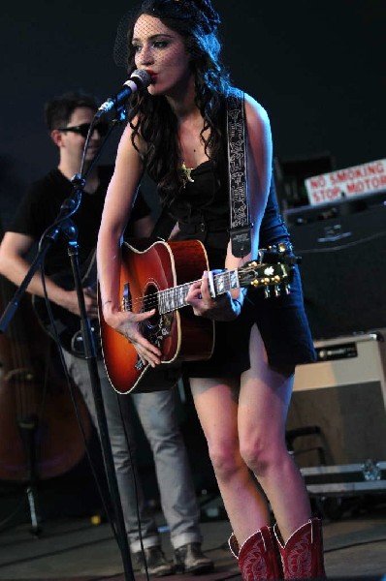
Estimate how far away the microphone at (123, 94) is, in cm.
438.1
